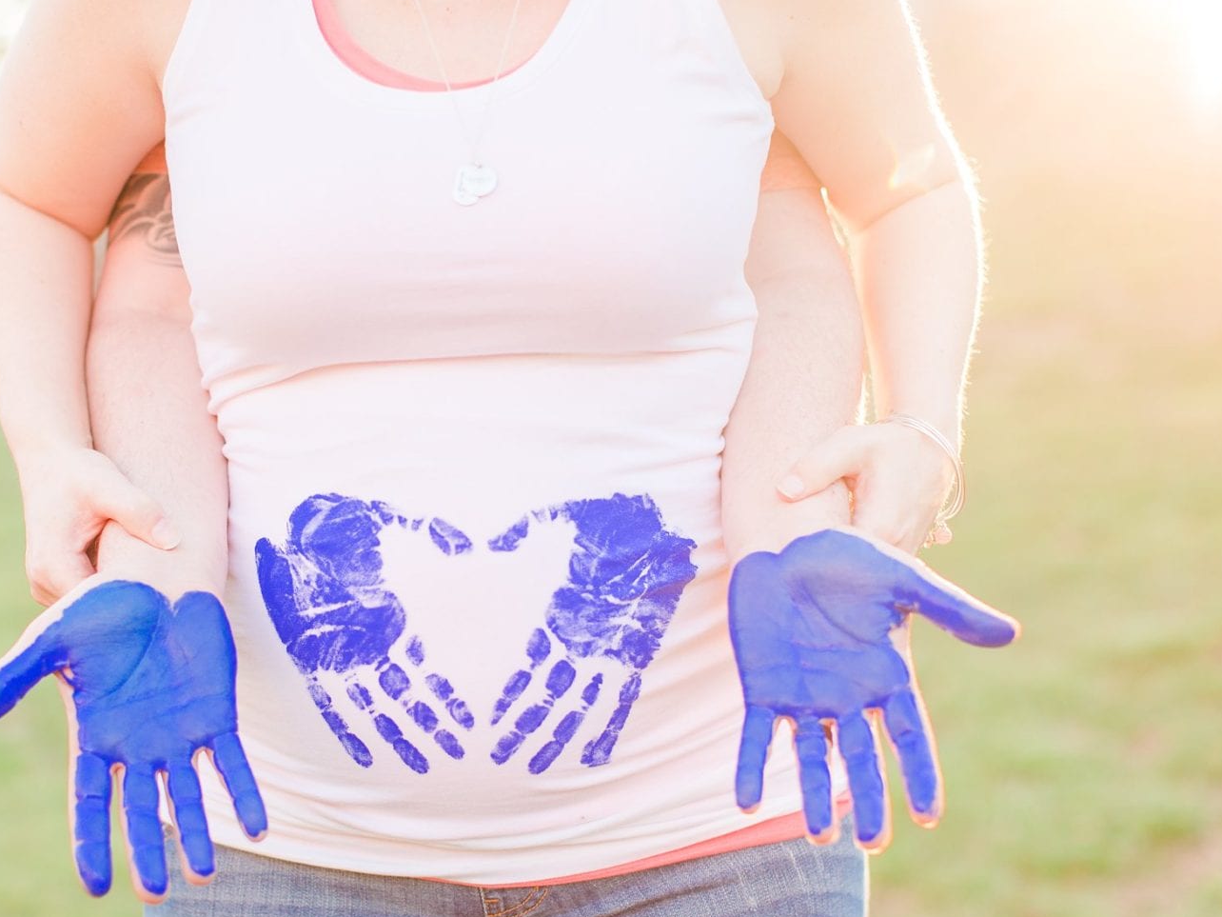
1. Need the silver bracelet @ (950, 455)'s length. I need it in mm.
62 millimeters.
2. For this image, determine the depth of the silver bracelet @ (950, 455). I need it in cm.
131.8 centimeters.
